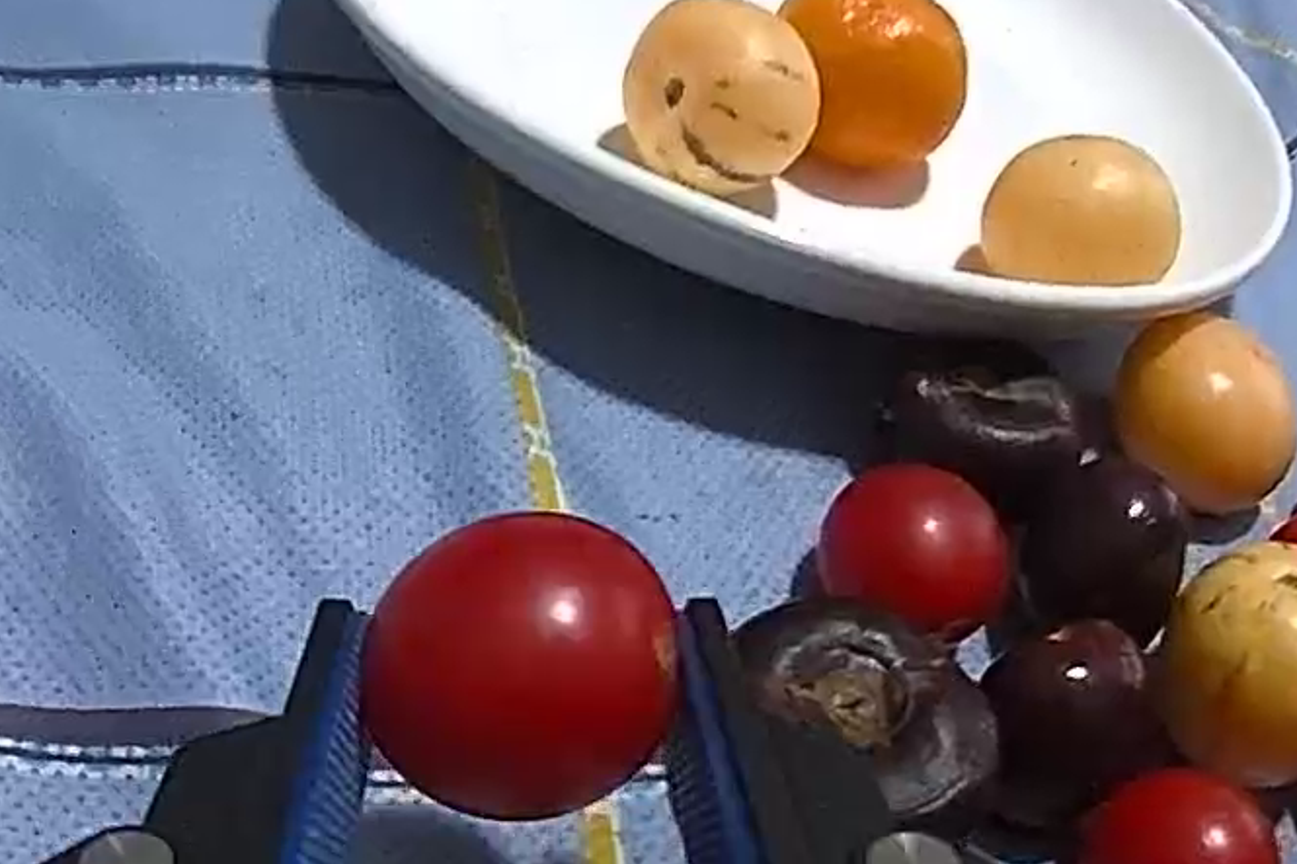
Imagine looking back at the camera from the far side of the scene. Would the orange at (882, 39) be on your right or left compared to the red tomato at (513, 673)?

Left

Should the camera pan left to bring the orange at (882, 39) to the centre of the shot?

No

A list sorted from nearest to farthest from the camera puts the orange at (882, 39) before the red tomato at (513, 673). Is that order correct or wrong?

Wrong

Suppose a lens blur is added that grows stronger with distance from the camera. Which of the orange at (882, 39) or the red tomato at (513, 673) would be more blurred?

The orange

